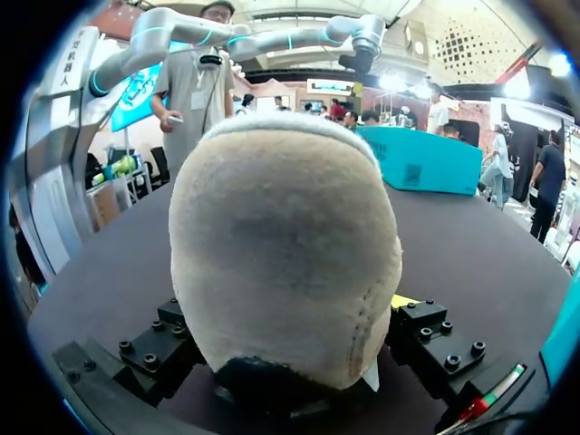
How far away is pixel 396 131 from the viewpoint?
354mm

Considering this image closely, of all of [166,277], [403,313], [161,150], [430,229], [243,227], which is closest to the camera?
[243,227]

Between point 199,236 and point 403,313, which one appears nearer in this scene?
point 199,236

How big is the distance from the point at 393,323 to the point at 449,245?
192 millimetres

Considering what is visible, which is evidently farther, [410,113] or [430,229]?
[410,113]

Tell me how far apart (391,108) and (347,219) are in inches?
252.28

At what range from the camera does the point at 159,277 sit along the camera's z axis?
0.15 m

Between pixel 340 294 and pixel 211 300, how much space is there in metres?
0.03

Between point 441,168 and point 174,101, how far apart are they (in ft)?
3.77

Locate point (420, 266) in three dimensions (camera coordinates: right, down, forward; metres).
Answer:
(0.119, 0.045, 0.165)

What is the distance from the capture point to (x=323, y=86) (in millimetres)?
5133

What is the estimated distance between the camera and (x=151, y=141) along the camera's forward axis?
1.87m

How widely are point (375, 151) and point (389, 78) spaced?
6.29m

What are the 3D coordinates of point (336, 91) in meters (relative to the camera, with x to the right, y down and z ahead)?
(1.108, -4.332, 5.176)

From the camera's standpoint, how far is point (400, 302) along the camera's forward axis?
0.267 ft

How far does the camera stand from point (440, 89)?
3602mm

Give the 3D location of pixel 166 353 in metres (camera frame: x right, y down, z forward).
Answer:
(-0.047, 0.045, 0.041)

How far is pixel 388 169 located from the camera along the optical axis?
0.42 m

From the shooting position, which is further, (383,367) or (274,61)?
(274,61)

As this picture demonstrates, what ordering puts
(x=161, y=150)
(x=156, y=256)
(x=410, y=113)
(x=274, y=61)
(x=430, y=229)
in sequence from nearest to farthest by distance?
(x=156, y=256), (x=430, y=229), (x=161, y=150), (x=410, y=113), (x=274, y=61)

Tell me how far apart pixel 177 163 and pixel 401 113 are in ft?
15.91

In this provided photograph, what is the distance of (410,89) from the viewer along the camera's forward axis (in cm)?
414.4

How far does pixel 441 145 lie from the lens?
327mm
